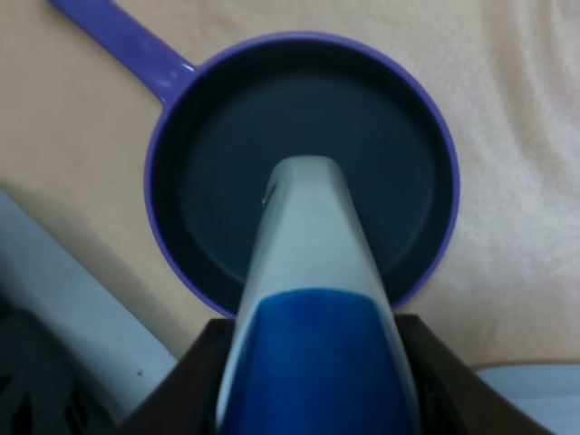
Can you see whether the spot at pixel x=50, y=292 or the spot at pixel x=323, y=96 is farther from the camera?
A. the spot at pixel x=50, y=292 B. the spot at pixel x=323, y=96
Answer: A.
What's the camera's distance to the spot at pixel x=384, y=195?
A. 0.28 m B. 0.59 m
Answer: A.
Judging from the image, how far is the spot at pixel x=490, y=249 from the spot at pixel x=50, y=292?
A. 0.56 m B. 0.39 m C. 0.19 m D. 0.27 m
Answer: B.
What's the distance to the spot at pixel x=490, y=249 from the camera position?
A. 0.29 m B. 0.17 m
Answer: A.
From where this photo was taken, how far away is the spot at pixel x=184, y=104?
A. 0.17 m B. 0.63 m C. 0.26 m D. 0.40 m
Answer: C.
Estimate the camera's range to the spot at pixel x=326, y=146.
A. 0.46 m B. 0.28 m
Answer: B.
